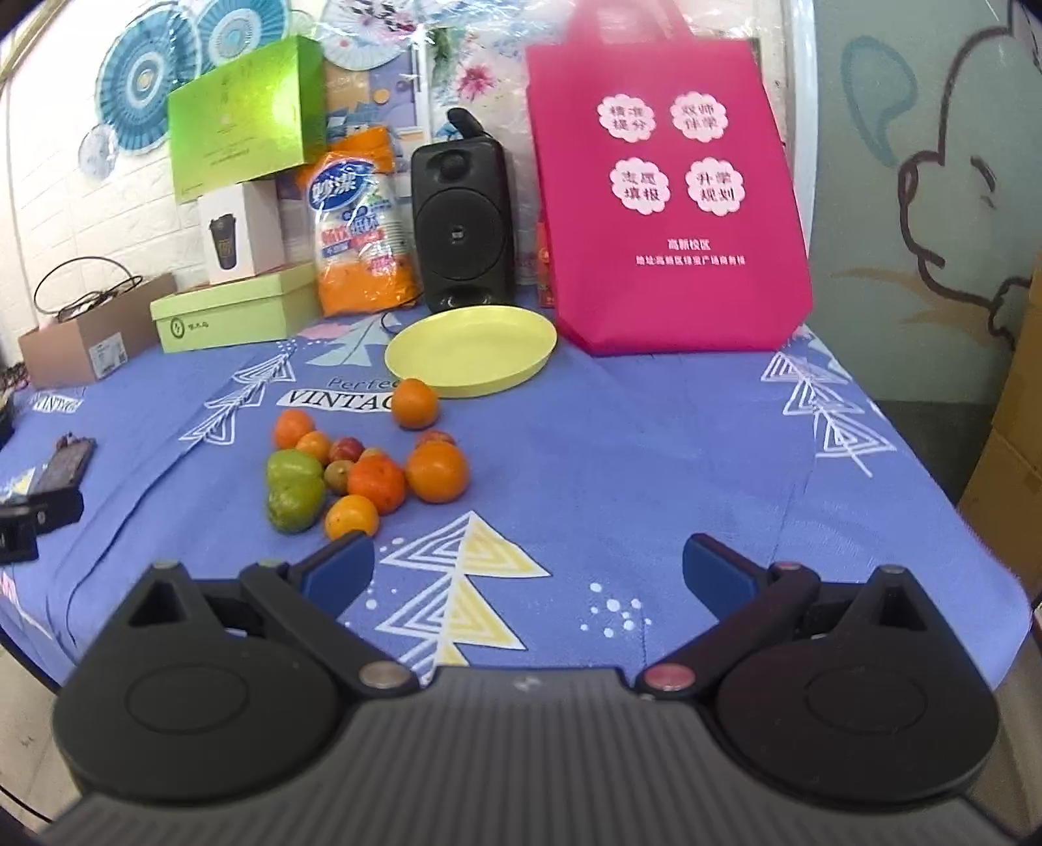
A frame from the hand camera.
If the large orange seen at (x=436, y=468) were nudged slightly to the right from the camera's view, would the large orange seen at (x=436, y=468) and the green shoebox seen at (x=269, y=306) end up further apart or closer together?
[A] further apart
[B] closer together
A
As a diptych made by cutting this image in two, which panel omits the green shoebox, left or right?
[A] right
[B] left
A
With +z pointing forward from the camera, does the black speaker have the lesser z coordinate compared with the large orange seen at (x=436, y=468)?
[A] no
[B] yes
A
Compared with the green shoebox, is the large orange seen at (x=436, y=468) the object that calls for a wider grip from the robot hand?
[A] no
[B] yes
A
Which way should I slide the crop box to centre the green box seen at (x=251, y=118), left or right?
[A] left
[B] right
A
